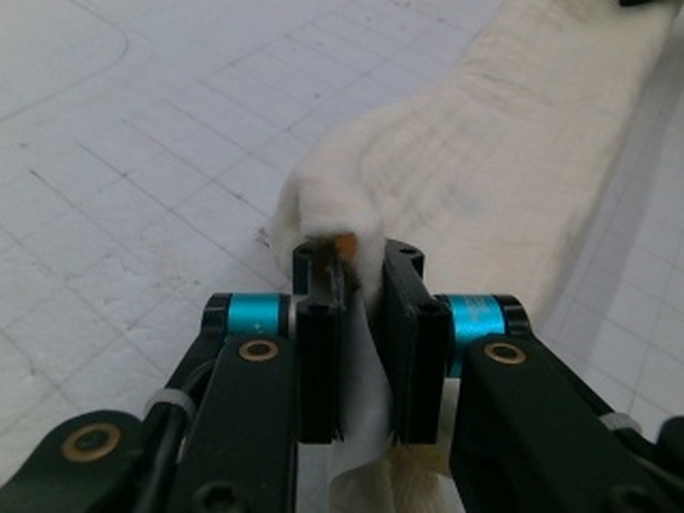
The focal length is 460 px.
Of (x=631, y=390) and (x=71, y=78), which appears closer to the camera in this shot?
(x=631, y=390)

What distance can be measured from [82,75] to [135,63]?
23mm

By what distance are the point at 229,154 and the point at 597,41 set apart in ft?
0.60

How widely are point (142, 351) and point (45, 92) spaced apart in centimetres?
12.5

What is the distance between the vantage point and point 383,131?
0.550 feet

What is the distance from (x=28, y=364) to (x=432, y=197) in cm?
13.2

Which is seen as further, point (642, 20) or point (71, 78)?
point (642, 20)

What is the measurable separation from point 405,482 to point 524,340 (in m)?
0.04

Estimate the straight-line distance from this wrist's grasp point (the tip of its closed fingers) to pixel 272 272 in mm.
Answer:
34

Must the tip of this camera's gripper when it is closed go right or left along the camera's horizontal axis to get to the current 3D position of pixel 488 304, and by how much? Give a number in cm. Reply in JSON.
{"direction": "right", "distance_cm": 2.4}

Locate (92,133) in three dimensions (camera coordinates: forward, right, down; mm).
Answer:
(165, -93, -46)

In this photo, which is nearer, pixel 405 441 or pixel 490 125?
pixel 405 441

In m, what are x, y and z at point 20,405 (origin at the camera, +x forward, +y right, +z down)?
(0.105, -0.078, 0.036)

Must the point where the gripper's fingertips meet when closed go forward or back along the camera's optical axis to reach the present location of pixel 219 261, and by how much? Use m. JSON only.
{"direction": "forward", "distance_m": 0.027}

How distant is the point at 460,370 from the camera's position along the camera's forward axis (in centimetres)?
8.2

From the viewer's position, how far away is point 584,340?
0.475 ft

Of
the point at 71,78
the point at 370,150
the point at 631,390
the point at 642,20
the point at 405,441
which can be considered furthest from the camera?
the point at 642,20

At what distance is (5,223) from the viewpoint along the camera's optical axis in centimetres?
13.5

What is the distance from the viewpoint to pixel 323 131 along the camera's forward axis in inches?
7.30

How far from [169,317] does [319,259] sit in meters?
0.06

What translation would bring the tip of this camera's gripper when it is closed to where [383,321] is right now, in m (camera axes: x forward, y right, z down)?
(-0.017, 0.007, 0.007)

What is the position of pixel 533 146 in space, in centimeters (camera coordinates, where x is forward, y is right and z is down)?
(18.3, 7.3, -4.2)

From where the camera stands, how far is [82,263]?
13.1 cm

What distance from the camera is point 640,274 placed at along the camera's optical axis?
0.543 feet

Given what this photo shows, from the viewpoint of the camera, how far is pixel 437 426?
0.08 m

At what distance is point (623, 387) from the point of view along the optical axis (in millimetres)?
137

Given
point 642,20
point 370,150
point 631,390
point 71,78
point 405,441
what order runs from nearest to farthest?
point 405,441 < point 631,390 < point 370,150 < point 71,78 < point 642,20
